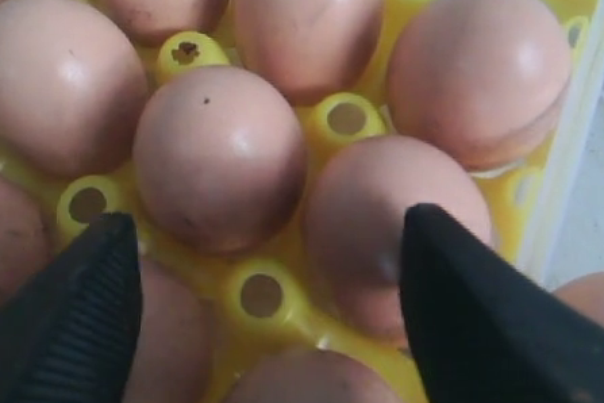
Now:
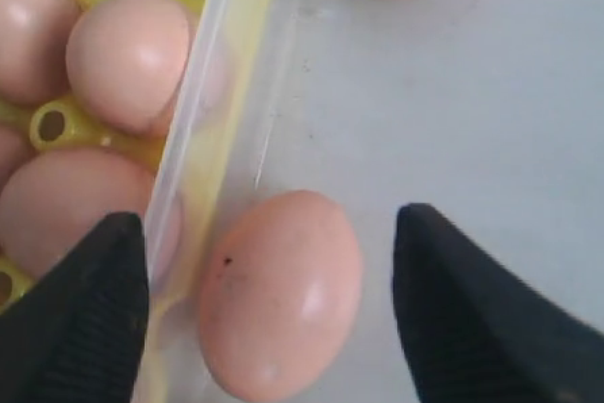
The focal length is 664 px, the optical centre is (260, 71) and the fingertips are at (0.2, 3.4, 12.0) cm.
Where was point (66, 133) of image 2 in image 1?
[366, 131]
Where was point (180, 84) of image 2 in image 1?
[561, 99]
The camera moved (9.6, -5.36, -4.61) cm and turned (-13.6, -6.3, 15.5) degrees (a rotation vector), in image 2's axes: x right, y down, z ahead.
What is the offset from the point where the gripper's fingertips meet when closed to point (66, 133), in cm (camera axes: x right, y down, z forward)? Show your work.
In image 1: (366, 131)
Lens distortion: small
Without the rotation = (366, 131) rotated by (13.6, 6.3, -15.5) degrees = (435, -68)
Disparity in x = 435 - 66 = 369 px
Pixels from centre = 435 - 260 = 175 px
Depth = (focal length · move right - pixels from centre · move ahead) / disparity = (664 · 9.6 - 175 · (-4.61)) / 369 = (6374.4 - (-806.75)) / 369 = 7181.15 / 369 = 19.5 cm
Right of the camera = (x - centre x) · depth / focal length = (66 - 260) · 19.5 / 664 = -5.7 cm
Down from the camera = (y - centre y) · depth / focal length = (133 - 71) · 19.5 / 664 = 1.8 cm
Offset = (right, down, depth) - fingertips = (-5.7, 1.8, 19.5) - (0.2, 3.4, 12.0) = (-5.9, -1.6, 7.5) cm
Would closing now pinch that exact spot? no
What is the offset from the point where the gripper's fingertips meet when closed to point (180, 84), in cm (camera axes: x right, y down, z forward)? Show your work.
In image 1: (561, 99)
Lens distortion: small
Without the rotation = (561, 99) rotated by (13.6, 6.3, -15.5) degrees = (640, -163)
Disparity in x = 640 - 180 = 460 px
Pixels from centre = 640 - 260 = 380 px
Depth = (focal length · move right - pixels from centre · move ahead) / disparity = (664 · 9.6 - 380 · (-4.61)) / 460 = (6374.4 - (-1751.8)) / 460 = 8126.2 / 460 = 17.7 cm
Right of the camera = (x - centre x) · depth / focal length = (180 - 260) · 17.7 / 664 = -2.1 cm
Down from the camera = (y - centre y) · depth / focal length = (84 - 71) · 17.7 / 664 = 0.3 cm
Offset = (right, down, depth) - fingertips = (-2.1, 0.3, 17.7) - (0.2, 3.4, 12.0) = (-2.3, -3.1, 5.7) cm
Would closing now pinch that exact spot? no
